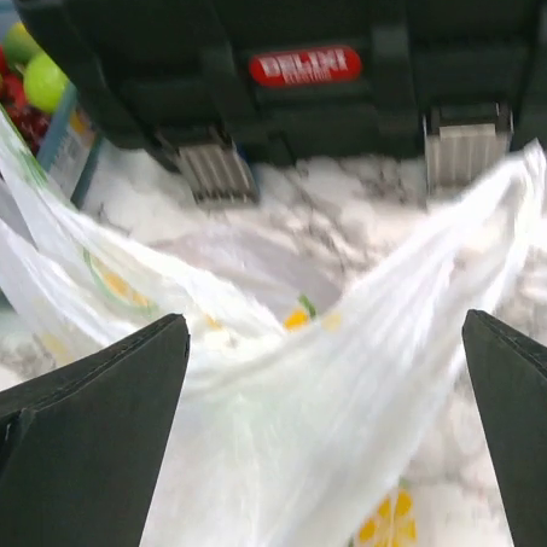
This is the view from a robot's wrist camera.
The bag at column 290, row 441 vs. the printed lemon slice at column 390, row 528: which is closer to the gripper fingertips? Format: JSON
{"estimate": "bag"}
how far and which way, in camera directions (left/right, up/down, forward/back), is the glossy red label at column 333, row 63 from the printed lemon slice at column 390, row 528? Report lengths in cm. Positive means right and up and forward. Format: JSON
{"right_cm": -3.8, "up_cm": 31.3, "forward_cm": 1.5}
